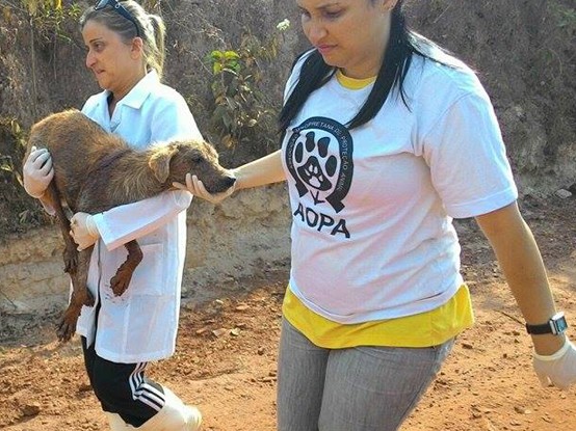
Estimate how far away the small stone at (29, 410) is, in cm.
441.8
